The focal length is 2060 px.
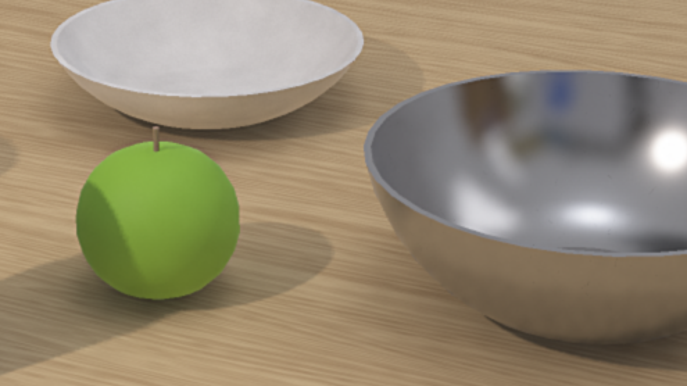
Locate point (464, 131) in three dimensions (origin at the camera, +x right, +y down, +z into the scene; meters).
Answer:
(0.053, -0.027, 0.912)

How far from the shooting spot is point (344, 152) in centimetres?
100.4

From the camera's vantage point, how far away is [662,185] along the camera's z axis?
913 mm

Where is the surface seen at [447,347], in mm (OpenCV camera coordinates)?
(42, 62, 826)

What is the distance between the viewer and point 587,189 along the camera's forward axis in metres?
0.920

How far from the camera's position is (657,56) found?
1130mm

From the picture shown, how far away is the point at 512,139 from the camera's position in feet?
3.024

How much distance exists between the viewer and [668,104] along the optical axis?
91.7 centimetres

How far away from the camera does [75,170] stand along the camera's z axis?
980 mm

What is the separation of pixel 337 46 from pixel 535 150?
0.591 feet

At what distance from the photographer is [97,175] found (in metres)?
0.841

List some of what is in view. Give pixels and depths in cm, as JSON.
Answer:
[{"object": "bowl", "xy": [207, 54], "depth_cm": 110.3}]
